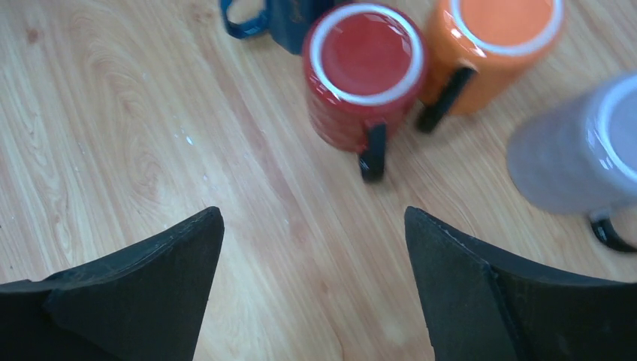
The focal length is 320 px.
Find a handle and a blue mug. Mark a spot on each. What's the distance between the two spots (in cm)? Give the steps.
Handle: pixel (432, 114), depth ≈ 23.6 cm
Blue mug: pixel (288, 16), depth ≈ 24.9 cm
Difference across the image ≈ 13.2 cm
Depth difference = 24.9 - 23.6 = 1.3 cm
Distance = √(difference across the image² + depth difference²) = √(13.2² + 1.3²) = 13.3 cm
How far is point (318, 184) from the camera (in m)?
0.280
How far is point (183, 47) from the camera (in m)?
0.306
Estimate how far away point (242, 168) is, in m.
0.285
